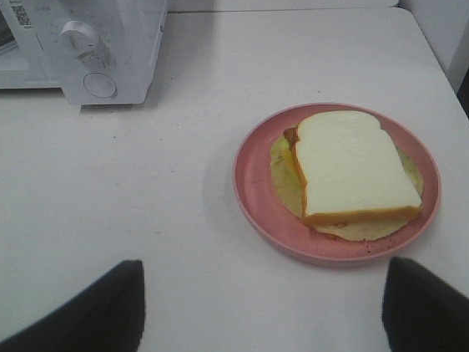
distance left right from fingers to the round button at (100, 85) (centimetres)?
left: 18

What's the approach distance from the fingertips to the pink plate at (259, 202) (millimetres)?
295

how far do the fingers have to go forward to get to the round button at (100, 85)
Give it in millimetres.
401

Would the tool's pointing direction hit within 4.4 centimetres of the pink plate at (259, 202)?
no

